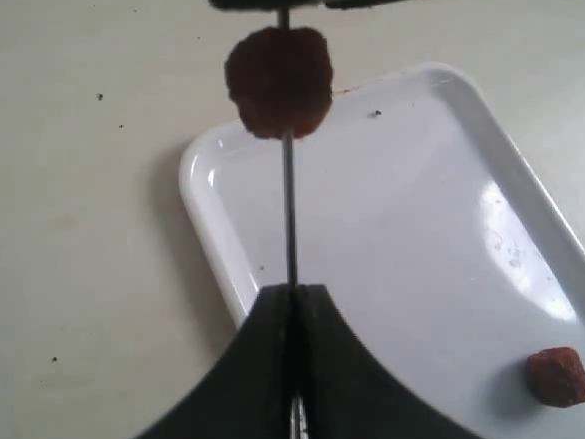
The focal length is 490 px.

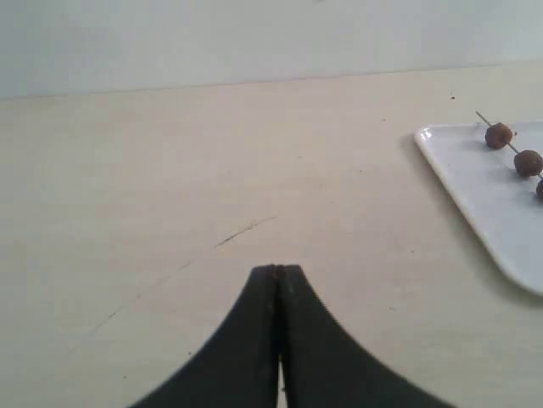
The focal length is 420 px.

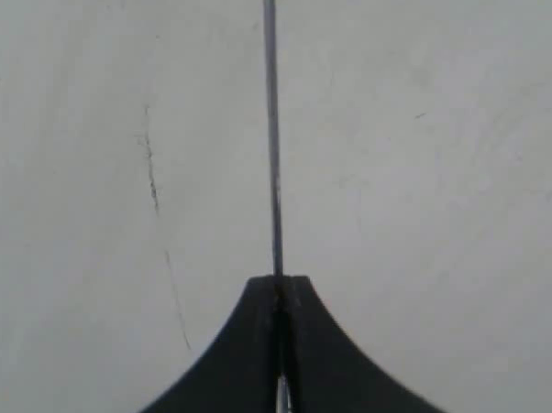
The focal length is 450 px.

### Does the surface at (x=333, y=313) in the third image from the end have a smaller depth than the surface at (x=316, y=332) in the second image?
no

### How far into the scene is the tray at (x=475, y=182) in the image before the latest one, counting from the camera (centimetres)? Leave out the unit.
42.2

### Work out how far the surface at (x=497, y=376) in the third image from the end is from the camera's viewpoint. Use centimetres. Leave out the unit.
25.3

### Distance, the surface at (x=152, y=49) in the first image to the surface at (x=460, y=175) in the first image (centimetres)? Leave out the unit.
18.9

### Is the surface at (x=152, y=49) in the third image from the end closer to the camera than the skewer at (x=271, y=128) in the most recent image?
no

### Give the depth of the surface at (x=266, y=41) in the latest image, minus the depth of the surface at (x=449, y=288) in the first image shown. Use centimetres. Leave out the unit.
-5.8

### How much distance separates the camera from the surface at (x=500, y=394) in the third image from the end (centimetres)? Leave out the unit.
25.0

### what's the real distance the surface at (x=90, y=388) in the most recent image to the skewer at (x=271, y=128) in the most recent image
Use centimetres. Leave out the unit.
26.4

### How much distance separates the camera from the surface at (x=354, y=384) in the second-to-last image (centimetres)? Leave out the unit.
6.3

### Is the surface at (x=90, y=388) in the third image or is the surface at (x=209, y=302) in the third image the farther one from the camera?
surface at (x=90, y=388) in the third image

